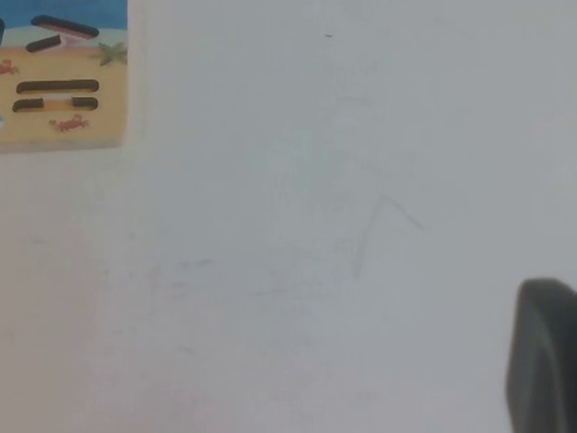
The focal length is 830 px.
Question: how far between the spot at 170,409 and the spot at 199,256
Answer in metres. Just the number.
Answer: 0.062

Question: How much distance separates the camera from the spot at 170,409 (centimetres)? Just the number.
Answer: 25.0

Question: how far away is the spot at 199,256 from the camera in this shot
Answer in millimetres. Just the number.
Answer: 295

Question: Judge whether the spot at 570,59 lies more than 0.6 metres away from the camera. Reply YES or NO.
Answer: NO.

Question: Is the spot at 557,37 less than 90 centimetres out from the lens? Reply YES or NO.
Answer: YES.

